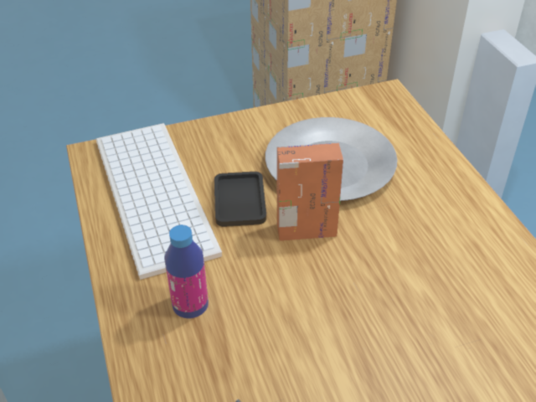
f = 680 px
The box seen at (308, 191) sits 102 cm from the camera.
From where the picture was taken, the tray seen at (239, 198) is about 115 cm away.
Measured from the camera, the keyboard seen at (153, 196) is 114 cm away.
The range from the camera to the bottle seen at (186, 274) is 91 cm.
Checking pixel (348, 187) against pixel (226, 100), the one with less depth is pixel (348, 187).
